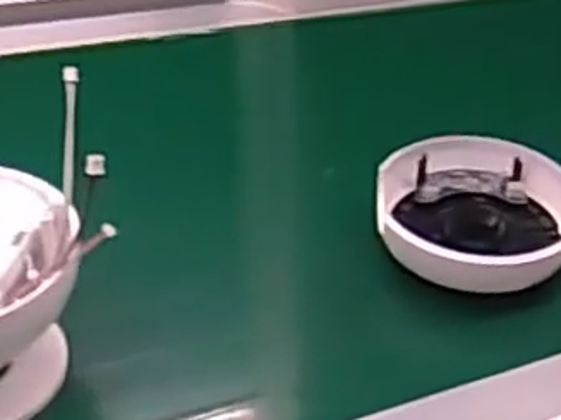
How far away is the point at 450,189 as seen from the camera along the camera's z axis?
58.9 centimetres

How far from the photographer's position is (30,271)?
1.540 ft

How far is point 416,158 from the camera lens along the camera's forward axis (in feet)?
1.93

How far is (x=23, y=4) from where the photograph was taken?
854 millimetres

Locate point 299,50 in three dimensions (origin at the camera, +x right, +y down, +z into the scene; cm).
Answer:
(1.9, -14.1, 90.8)

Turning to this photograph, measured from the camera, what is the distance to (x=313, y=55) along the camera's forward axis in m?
0.92

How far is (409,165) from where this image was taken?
1.933 feet

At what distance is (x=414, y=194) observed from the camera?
0.59 meters

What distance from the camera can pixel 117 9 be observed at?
870 millimetres

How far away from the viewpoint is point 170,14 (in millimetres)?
848
